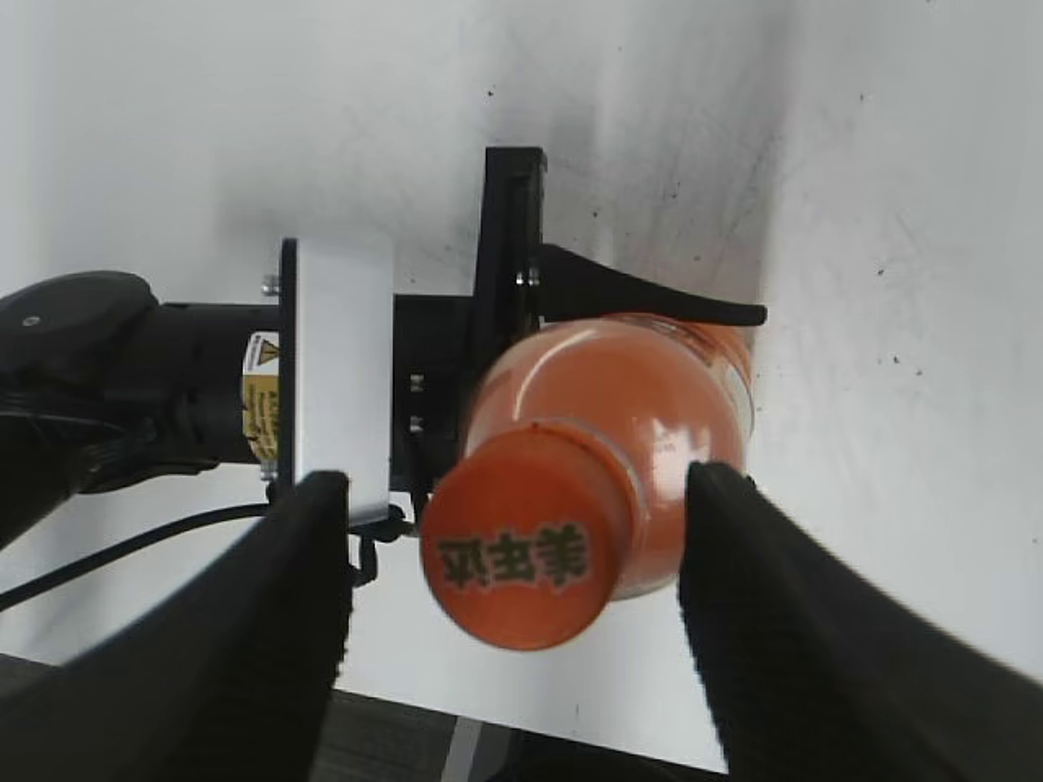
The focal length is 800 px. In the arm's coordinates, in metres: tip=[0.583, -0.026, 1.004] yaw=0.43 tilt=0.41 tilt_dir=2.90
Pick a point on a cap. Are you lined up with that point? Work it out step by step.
Cap: pixel (525, 559)
Where the gripper would land: (517, 528)
Gap right in the picture ≈ 0.004 m
Gap up in the picture ≈ 0.000 m
Picture right, in the arm's axes = (cos(yaw), sin(yaw)) = (cos(0.43), sin(0.43)) = (0.909, 0.417)
Picture up, in the arm's axes = (-sin(yaw), cos(yaw)) = (-0.417, 0.909)
Move = gap right × picture right + gap up × picture up = 0.004 × (0.909, 0.417) + 0.000 × (-0.417, 0.909) = (0.004, 0.002) m
Target = tip + move = (0.583, -0.026) + (0.004, 0.002) = (0.587, -0.024) m
Length of the move = √(0.004² + 0.002²) = 0.004 m
Lined up (within 0.02 m)? 0.004 < 0.02, so yes
